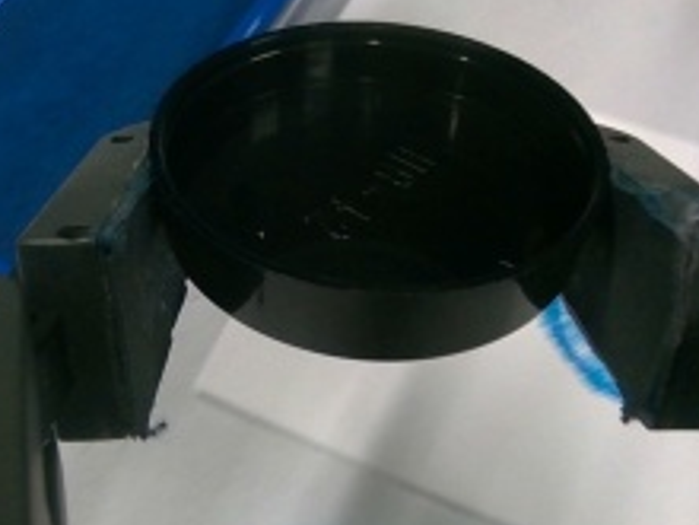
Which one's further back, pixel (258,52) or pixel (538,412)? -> pixel (538,412)
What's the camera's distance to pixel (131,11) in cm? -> 18.3
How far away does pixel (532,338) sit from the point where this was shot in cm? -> 15.5
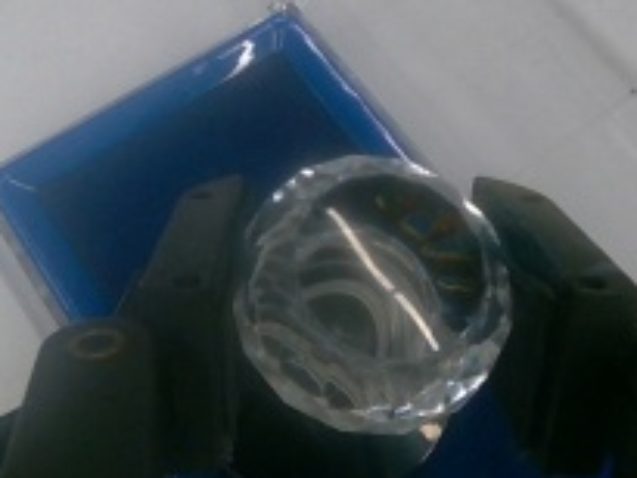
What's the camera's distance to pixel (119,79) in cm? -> 17.4
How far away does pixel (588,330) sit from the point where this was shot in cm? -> 7.6
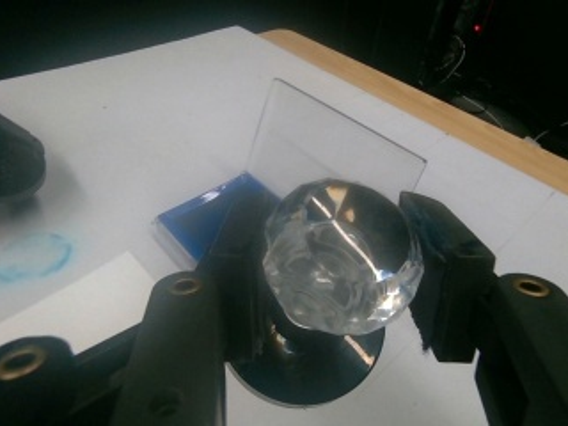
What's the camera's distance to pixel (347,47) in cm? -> 149.5
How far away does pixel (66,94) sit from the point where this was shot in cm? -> 44.7
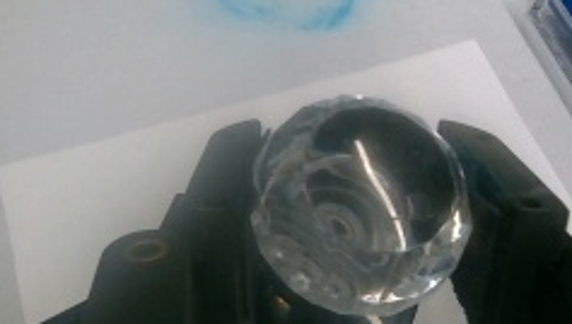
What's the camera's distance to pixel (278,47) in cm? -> 16.4
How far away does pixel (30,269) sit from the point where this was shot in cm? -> 13.0
